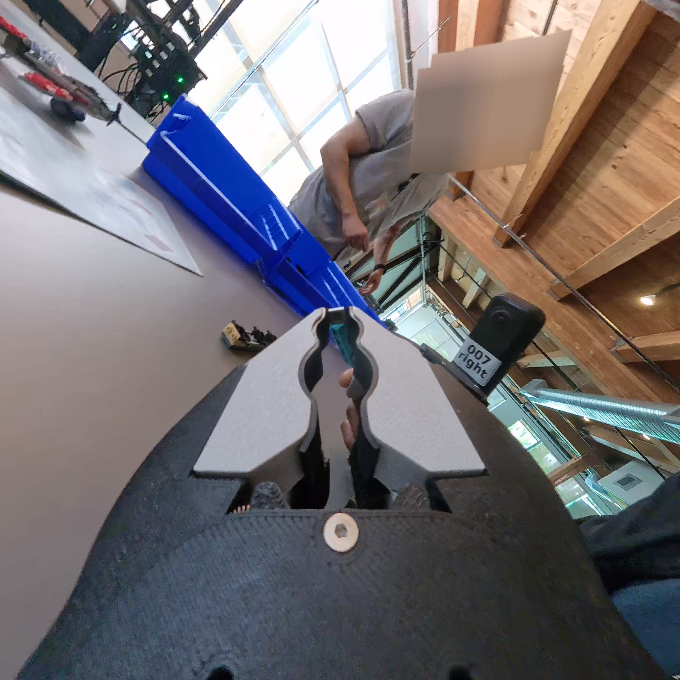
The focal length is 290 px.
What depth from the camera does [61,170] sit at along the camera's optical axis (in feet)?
0.71

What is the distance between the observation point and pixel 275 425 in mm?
75

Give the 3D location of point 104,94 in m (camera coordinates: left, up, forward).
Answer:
(0.378, 0.394, 0.458)

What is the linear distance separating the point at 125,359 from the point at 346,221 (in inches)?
35.78

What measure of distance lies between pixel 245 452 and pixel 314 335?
0.172 feet

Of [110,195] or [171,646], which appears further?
[110,195]

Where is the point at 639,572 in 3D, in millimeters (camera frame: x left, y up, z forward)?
(-243, -189, 232)

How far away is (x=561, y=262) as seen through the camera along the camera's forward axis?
4.15m

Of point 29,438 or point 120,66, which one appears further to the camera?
point 120,66

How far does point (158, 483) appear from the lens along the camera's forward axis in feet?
0.20

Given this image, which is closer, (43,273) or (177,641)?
(177,641)

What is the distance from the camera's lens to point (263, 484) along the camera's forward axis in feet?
0.20

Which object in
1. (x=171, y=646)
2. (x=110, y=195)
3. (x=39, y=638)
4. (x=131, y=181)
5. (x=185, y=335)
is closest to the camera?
(x=171, y=646)

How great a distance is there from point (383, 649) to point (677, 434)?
14.932 ft

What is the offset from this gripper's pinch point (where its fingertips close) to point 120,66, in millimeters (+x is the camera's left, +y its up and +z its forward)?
(1340, 1653, 1590)

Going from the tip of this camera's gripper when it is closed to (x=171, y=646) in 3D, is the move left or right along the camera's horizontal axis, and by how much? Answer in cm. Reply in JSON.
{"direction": "left", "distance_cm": 2.3}

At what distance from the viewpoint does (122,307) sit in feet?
0.58

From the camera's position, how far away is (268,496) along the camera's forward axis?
59 millimetres

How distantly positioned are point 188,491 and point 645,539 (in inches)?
14.71

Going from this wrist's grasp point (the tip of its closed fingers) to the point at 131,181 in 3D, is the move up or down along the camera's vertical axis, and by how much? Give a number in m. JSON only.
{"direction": "up", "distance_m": 0.157}

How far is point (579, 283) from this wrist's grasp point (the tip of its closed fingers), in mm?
4785

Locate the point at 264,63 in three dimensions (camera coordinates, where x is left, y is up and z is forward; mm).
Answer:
(653, 2383, 2463)

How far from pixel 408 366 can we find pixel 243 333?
190 millimetres

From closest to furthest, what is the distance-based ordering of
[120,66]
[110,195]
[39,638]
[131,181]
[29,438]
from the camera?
[39,638] → [29,438] → [110,195] → [131,181] → [120,66]

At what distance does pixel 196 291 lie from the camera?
26.6cm

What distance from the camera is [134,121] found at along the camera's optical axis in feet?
1.61

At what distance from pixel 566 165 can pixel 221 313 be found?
4240mm
